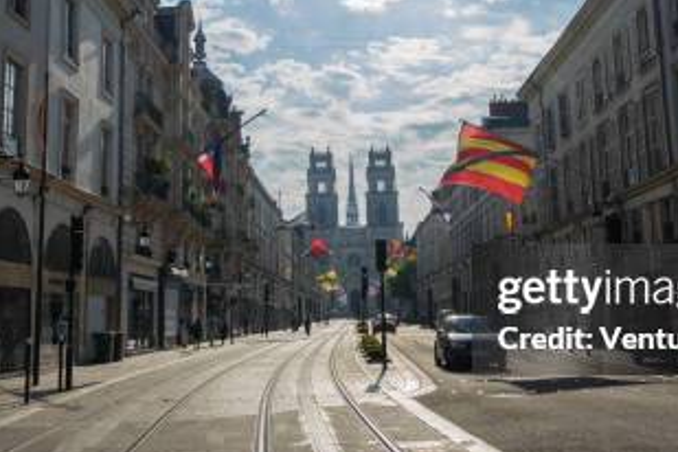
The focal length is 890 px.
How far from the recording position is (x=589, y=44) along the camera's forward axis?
44917mm

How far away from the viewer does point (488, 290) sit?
173 ft

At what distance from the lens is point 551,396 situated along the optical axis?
18438mm

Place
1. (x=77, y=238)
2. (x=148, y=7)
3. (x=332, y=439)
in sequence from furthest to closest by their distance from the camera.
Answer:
(x=148, y=7) > (x=77, y=238) > (x=332, y=439)

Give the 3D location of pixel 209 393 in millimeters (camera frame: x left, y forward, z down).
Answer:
(2838, 19932, 3659)

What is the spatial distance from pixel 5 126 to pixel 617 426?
18.9m

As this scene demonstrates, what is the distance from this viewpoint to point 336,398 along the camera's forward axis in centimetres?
1853

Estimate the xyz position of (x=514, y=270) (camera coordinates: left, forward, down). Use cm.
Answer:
(-990, 5035, 249)

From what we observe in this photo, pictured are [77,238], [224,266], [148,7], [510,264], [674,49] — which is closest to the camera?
[77,238]

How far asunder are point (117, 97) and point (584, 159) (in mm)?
24036

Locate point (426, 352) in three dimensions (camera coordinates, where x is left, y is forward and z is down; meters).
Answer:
(-3.79, 38.77, 5.38)

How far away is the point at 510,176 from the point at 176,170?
21934 millimetres

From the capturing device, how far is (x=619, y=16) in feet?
129

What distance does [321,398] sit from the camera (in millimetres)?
18570

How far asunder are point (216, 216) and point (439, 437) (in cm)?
5175

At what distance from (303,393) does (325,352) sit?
813 inches

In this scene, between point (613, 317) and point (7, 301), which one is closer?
point (7, 301)

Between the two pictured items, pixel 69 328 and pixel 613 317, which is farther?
pixel 613 317

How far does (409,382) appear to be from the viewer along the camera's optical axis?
22.1m

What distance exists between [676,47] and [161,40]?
2623 cm

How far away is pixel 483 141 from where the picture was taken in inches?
1313

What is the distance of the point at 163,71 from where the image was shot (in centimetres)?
4640

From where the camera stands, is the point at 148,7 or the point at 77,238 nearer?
the point at 77,238
